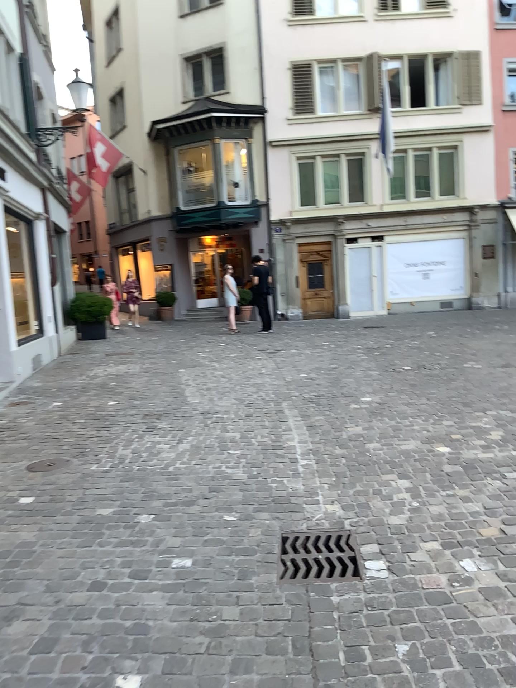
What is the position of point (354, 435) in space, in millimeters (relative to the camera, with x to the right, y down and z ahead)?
(791, 800, 4633)

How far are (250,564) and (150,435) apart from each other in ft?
7.75

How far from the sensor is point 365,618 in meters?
2.20

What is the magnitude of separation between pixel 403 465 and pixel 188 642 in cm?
215

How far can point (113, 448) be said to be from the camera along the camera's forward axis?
453 cm

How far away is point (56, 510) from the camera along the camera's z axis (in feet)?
11.0

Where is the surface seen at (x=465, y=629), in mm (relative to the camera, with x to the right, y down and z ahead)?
(757, 1063, 2084)

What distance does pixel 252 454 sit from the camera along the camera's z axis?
434 centimetres

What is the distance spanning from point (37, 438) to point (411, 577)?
138 inches

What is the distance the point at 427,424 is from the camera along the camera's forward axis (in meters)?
4.74

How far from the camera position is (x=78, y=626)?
88.1 inches

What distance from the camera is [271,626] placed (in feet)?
7.19

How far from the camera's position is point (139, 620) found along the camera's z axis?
226 centimetres

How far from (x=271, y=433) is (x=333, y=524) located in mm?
1824

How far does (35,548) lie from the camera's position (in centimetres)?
290

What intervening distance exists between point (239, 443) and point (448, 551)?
7.27 ft

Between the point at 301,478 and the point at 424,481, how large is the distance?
0.79 metres

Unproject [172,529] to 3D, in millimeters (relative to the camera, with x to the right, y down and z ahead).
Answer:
(-456, 1036, 3076)
